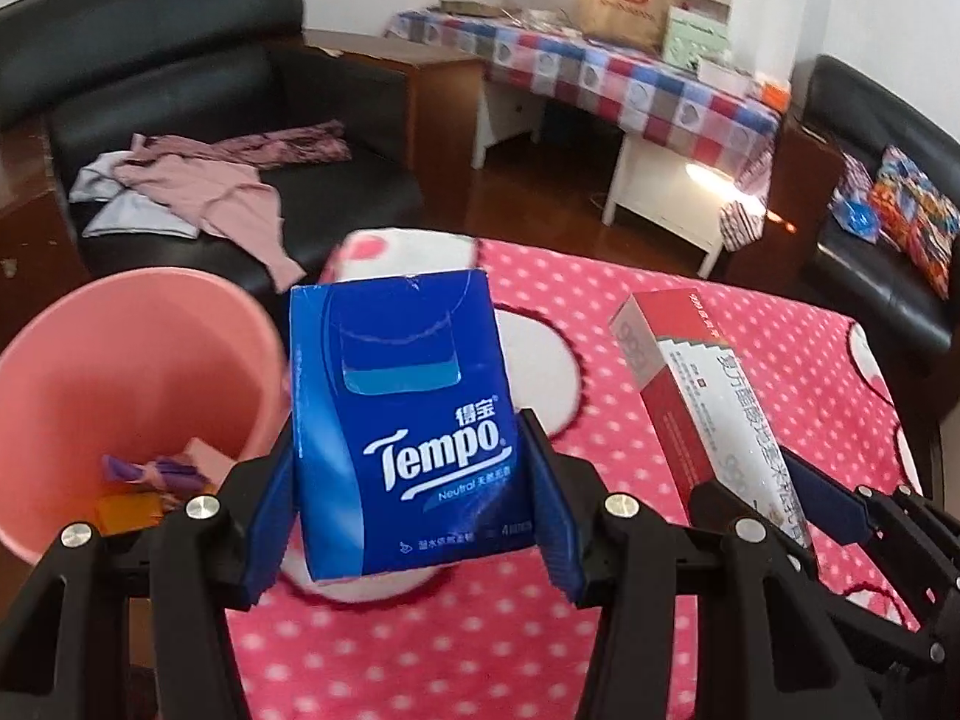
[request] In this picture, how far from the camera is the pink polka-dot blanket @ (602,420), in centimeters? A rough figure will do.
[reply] around 26 cm
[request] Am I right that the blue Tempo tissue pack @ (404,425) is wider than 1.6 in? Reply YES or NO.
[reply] YES
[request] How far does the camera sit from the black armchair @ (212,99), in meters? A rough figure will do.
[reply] around 0.85 m
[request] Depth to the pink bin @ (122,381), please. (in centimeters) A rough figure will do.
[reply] around 32 cm
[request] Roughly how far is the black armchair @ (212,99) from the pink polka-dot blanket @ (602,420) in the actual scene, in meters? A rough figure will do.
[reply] around 0.96 m
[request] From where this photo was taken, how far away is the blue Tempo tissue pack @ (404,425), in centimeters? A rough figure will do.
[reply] around 10 cm
